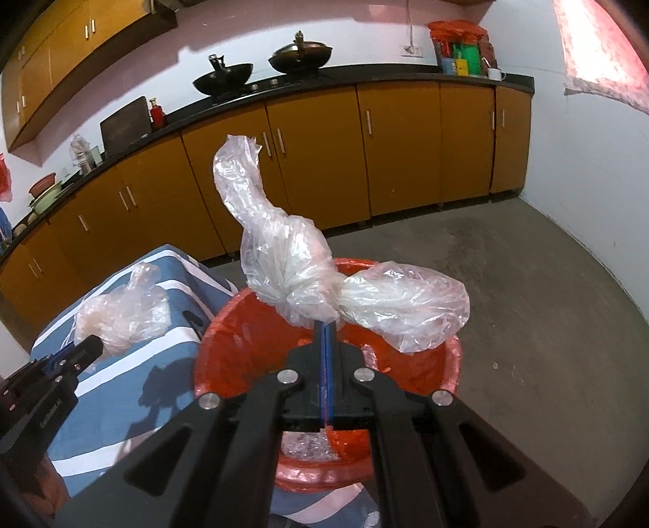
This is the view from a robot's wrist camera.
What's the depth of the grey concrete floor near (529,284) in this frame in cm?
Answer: 79.2
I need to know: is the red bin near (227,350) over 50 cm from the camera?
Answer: No
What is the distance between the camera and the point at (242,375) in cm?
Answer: 29.1
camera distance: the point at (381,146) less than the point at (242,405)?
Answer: No
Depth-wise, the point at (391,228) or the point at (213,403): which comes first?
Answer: point at (213,403)
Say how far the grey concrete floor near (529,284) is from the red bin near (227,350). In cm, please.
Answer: 110.6
